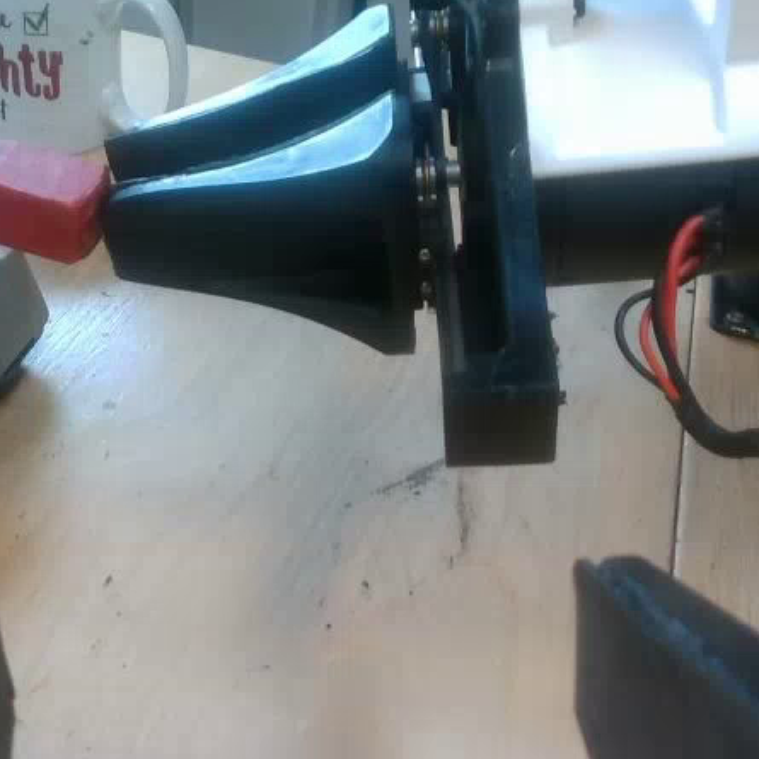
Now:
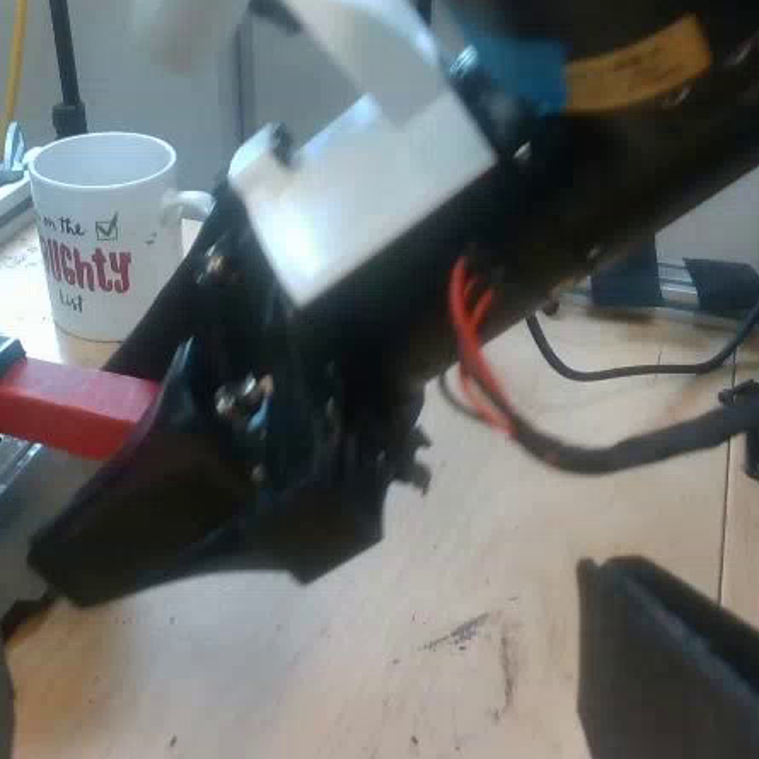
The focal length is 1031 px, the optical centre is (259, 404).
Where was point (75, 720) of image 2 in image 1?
[0, 556]
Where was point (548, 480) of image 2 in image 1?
hidden
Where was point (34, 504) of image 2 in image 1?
out of view
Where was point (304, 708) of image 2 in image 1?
[249, 550]
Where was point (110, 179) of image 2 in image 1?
out of view
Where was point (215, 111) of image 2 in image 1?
out of view
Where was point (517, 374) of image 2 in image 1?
hidden
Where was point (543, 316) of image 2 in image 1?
hidden
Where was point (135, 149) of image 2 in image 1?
out of view
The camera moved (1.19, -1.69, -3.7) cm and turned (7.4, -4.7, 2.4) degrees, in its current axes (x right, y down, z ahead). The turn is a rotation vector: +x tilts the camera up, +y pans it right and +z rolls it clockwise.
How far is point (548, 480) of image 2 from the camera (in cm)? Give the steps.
Match in image 1: hidden, so can't triangulate
Depth ≈ 48.3 cm
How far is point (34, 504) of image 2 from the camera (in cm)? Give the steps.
Match in image 1: out of view, so can't triangulate
Depth ≈ 40.2 cm
